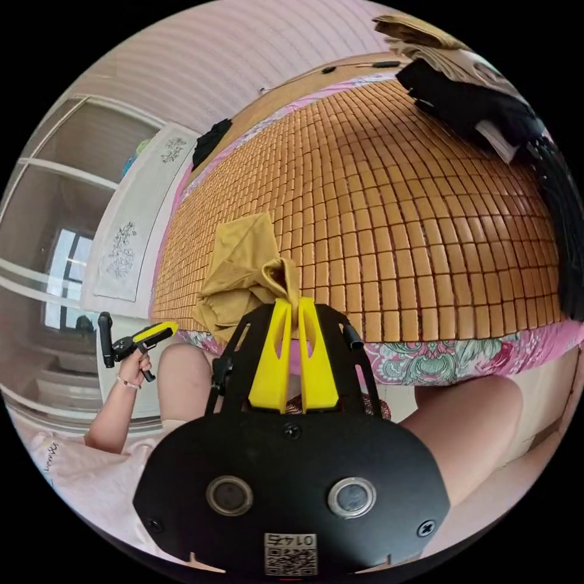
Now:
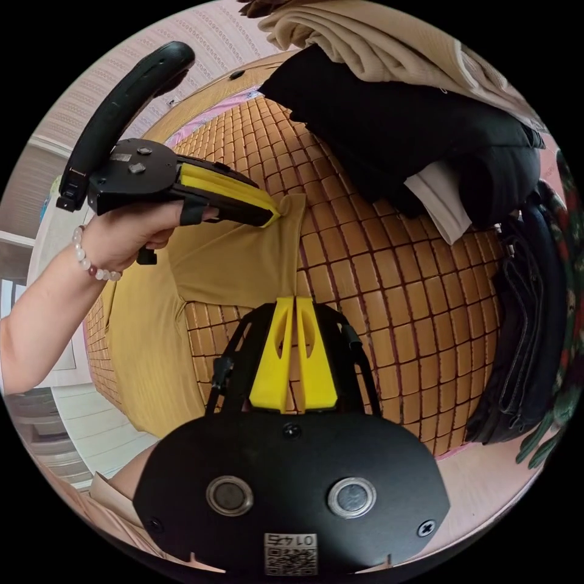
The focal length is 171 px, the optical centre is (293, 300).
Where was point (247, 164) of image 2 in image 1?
[375, 117]
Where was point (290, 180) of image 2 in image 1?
[410, 126]
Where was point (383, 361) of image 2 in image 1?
[492, 210]
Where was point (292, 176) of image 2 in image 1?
[411, 124]
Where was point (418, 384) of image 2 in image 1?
[518, 234]
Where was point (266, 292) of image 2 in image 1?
[411, 168]
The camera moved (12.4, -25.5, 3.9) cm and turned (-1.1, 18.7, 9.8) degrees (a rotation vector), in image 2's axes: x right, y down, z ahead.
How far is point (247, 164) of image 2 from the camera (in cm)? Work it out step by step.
In image 1: (375, 117)
Lens distortion: too large to triangulate
Depth by eye ≈ 24.7 cm
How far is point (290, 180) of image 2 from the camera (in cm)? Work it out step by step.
In image 1: (410, 126)
Lens distortion: too large to triangulate
Depth by eye ≈ 21.8 cm
